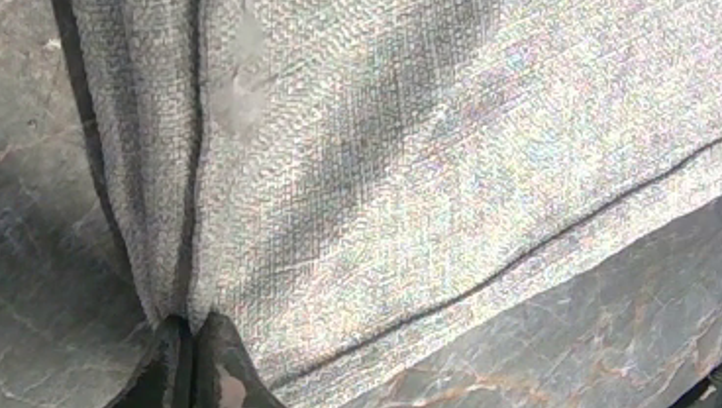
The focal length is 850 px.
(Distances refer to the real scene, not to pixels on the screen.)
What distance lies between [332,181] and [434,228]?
3.2 cm

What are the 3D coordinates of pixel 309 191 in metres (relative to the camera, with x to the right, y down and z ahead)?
(-0.009, -0.002, 0.149)

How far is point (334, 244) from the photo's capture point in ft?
0.517

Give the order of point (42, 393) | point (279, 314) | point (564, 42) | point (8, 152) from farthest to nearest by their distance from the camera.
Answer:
1. point (564, 42)
2. point (279, 314)
3. point (42, 393)
4. point (8, 152)

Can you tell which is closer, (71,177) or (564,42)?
(71,177)

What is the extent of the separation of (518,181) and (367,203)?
4.2 cm

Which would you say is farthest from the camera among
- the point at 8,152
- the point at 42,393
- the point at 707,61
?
the point at 707,61

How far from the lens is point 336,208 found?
15.4cm

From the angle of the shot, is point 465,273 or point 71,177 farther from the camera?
point 465,273

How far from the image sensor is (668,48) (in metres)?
0.199

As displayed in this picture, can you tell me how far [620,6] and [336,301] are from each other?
0.083 metres

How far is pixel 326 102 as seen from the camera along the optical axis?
145 mm

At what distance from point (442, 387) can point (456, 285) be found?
0.033 m

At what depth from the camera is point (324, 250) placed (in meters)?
0.156

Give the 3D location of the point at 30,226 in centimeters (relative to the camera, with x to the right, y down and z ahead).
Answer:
(-5.0, 0.3, 12.1)

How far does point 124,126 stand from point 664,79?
13.1cm

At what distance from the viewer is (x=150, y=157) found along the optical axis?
12.3 cm

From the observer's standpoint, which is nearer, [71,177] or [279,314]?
[71,177]

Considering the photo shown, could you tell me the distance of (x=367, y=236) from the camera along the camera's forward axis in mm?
164

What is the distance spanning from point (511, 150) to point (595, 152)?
2.9cm

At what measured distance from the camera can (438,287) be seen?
0.185 meters

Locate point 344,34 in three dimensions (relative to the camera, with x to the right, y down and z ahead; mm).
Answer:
(-3, -28, 141)

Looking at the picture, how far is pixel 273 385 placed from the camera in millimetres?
168
